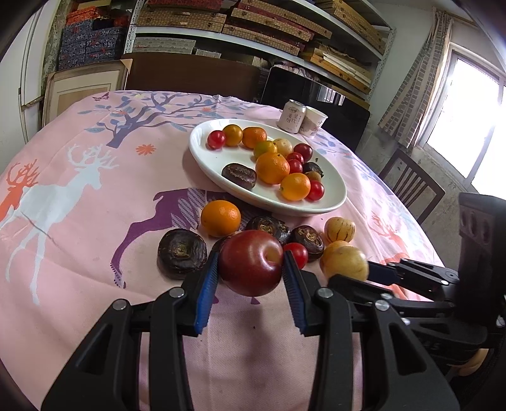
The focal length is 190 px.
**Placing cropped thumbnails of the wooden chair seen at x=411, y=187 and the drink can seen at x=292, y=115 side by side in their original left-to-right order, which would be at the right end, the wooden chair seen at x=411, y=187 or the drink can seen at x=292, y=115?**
the wooden chair

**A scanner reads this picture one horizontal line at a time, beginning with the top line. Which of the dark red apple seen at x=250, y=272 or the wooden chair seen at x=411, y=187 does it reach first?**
the wooden chair

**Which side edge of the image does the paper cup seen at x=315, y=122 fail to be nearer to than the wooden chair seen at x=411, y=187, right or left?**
right

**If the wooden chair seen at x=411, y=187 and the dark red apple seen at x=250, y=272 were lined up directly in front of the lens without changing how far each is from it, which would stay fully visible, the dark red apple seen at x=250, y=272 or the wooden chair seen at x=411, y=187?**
the dark red apple

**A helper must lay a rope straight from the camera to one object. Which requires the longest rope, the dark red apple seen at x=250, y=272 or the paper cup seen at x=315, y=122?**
the paper cup

